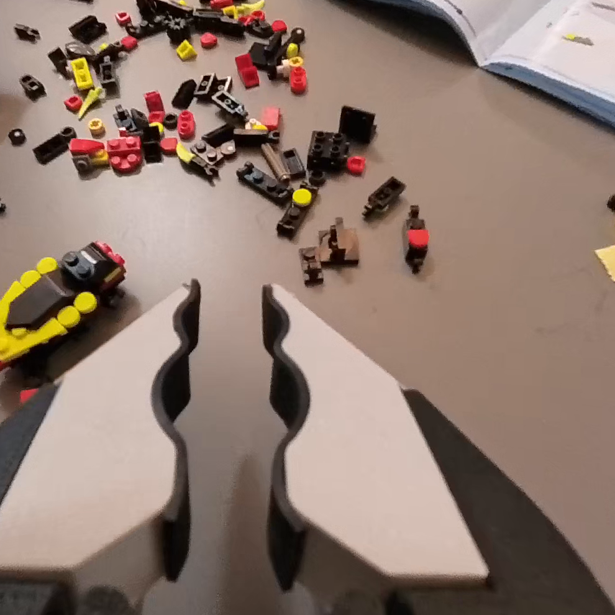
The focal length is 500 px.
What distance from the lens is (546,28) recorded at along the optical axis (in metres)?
0.284

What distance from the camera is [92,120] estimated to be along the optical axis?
0.245 m

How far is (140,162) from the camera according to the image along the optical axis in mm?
238

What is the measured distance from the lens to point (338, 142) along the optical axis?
23.8 centimetres

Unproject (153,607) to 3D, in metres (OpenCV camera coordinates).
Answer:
(-0.050, 0.095, 0.147)

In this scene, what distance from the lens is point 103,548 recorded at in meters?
0.061

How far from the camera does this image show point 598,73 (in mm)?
266

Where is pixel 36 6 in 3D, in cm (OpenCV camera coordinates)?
(-17.0, -18.5, 29.6)

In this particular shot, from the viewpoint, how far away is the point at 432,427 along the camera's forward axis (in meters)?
0.089

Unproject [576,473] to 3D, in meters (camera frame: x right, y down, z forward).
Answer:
(0.086, 0.056, 0.179)

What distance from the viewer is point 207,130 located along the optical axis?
0.251 m

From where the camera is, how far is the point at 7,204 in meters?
0.222
